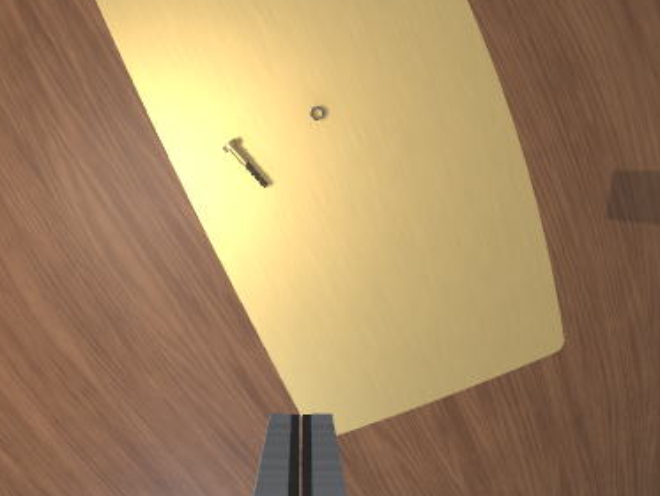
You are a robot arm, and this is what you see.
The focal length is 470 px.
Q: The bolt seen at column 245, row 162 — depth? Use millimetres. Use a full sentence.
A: The distance from the camera to the bolt seen at column 245, row 162 is 327 mm.
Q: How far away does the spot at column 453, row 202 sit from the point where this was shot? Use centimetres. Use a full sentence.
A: Along the camera's viewing axis, the spot at column 453, row 202 is 34.8 cm out.
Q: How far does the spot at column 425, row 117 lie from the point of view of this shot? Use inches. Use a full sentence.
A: The spot at column 425, row 117 appears at a camera distance of 13.0 in.
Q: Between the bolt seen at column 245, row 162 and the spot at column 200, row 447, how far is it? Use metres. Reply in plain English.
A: Straight-line distance, the spot at column 200, row 447 to the bolt seen at column 245, row 162: 0.266 m.
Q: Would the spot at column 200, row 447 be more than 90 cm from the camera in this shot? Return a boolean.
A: False
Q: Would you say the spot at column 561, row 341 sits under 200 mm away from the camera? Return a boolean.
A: False
